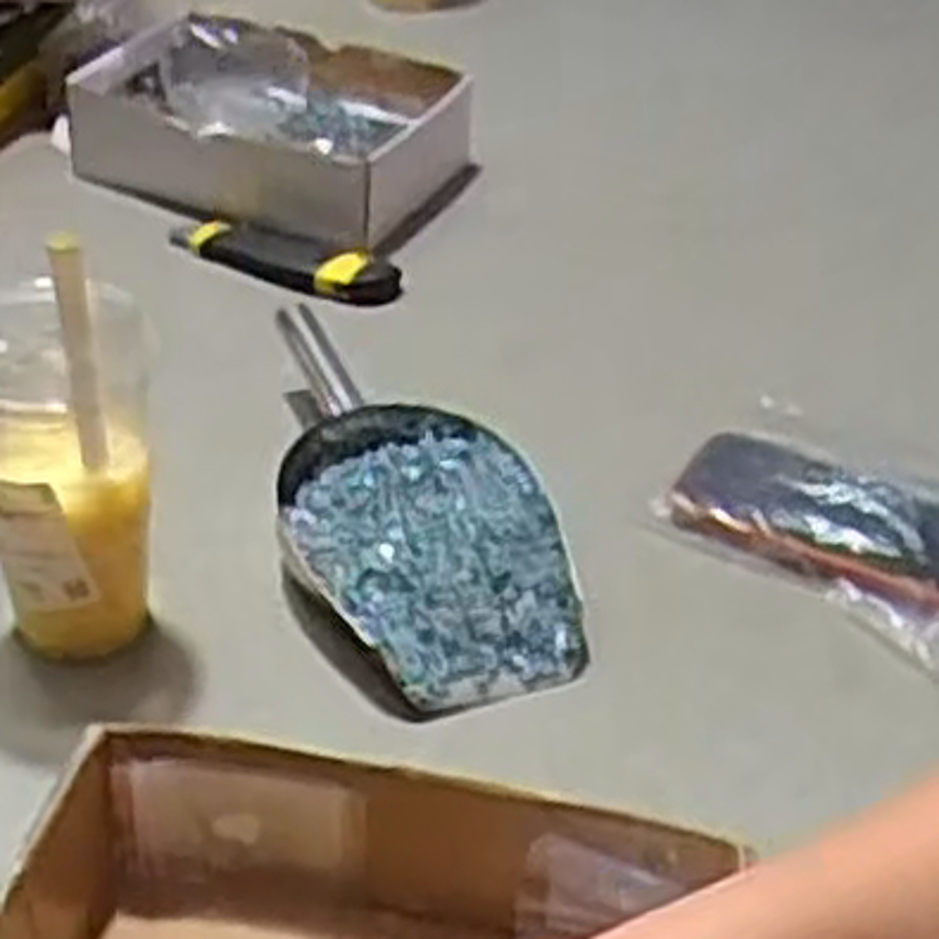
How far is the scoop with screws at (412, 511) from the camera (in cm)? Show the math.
Edge pixels: (277, 316), (586, 669)
True span ~ 23.7 cm
Span in the image = sqrt((586 - 277)**2 + (669 - 316)**2) = 469 px
Focal length ~ 1690 px
Depth = focal length * true span / span in the image = 1690 * 23.7 / 469 = 85.4 cm
